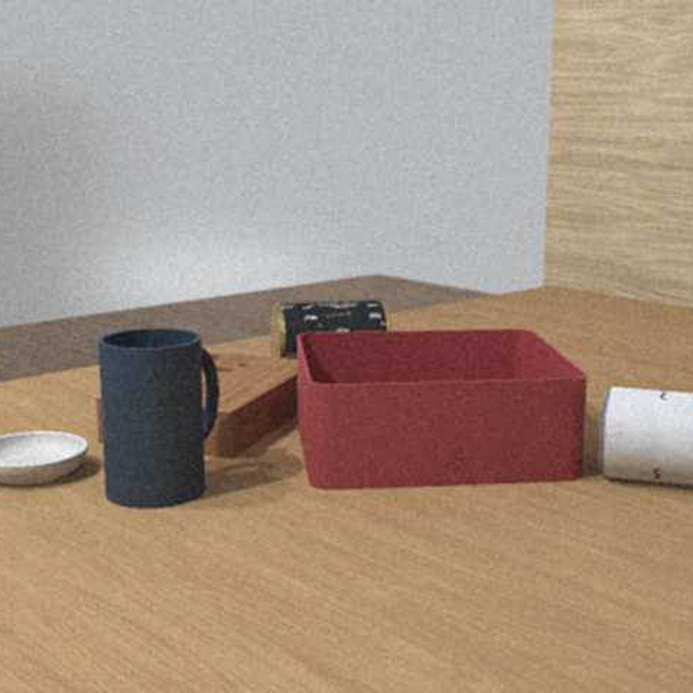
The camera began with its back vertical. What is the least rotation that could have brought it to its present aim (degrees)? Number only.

13

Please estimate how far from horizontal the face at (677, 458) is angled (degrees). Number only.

80

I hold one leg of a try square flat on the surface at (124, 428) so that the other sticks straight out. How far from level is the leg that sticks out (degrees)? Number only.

0

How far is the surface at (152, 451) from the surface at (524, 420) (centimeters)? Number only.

26.2

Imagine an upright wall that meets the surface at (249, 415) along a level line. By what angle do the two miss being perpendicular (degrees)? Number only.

90

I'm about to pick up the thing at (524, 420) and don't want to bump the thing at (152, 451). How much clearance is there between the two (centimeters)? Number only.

6.3

